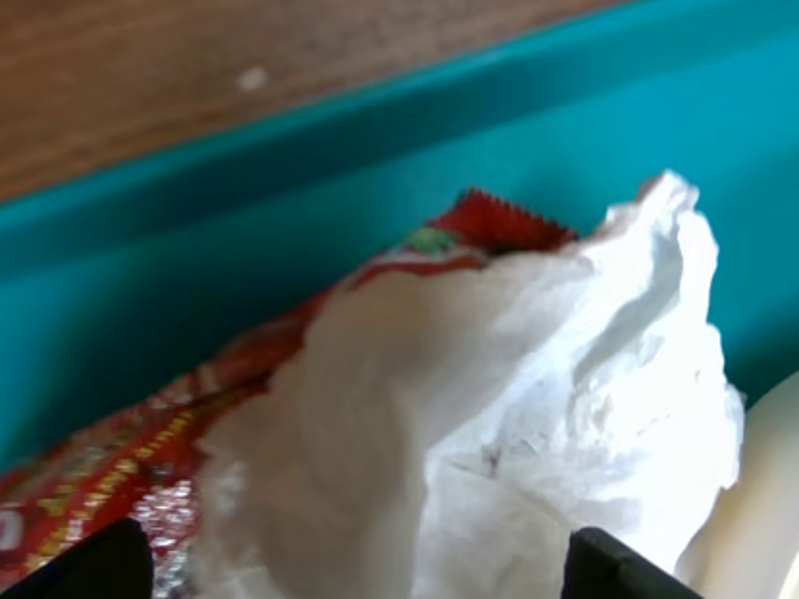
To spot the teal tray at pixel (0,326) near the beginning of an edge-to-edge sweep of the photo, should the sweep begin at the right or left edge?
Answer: left
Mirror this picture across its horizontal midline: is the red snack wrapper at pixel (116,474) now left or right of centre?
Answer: left
